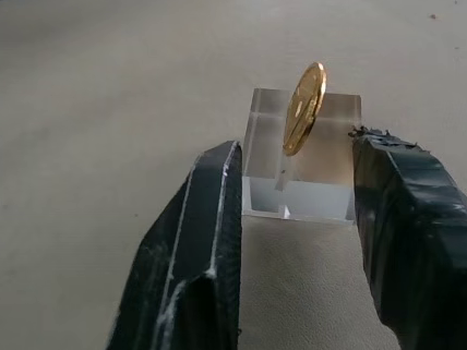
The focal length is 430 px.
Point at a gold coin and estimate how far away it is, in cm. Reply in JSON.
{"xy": [306, 101], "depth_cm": 10.3}
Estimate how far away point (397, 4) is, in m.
0.179
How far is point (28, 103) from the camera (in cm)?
14.9
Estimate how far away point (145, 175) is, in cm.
12.5
